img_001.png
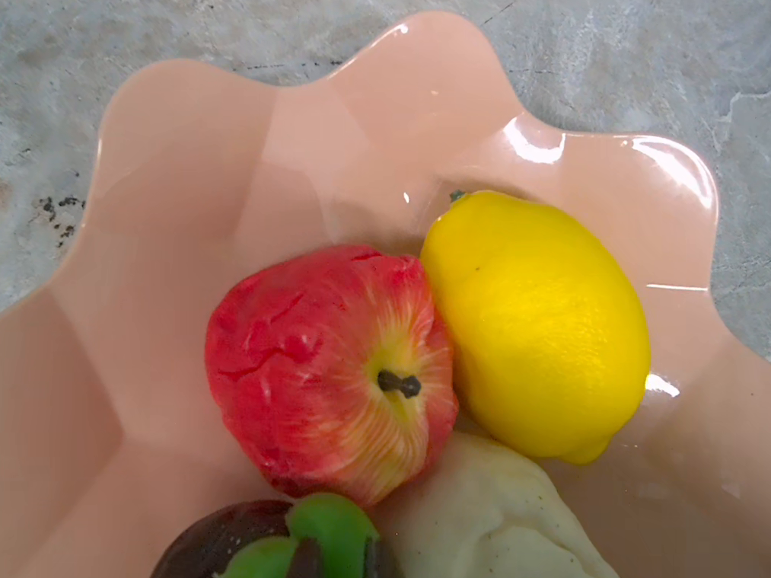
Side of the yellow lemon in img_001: right.
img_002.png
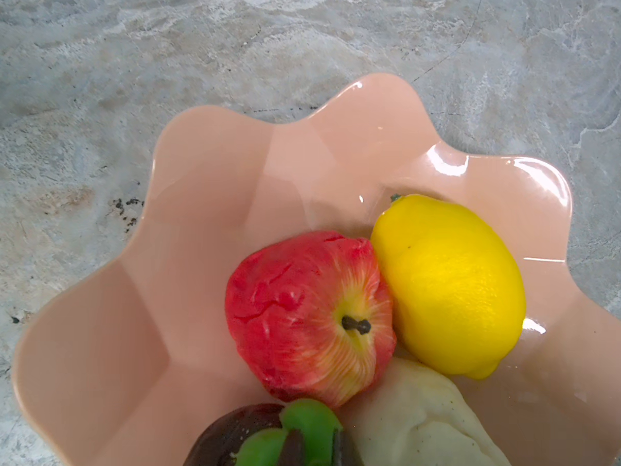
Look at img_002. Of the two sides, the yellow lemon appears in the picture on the right.
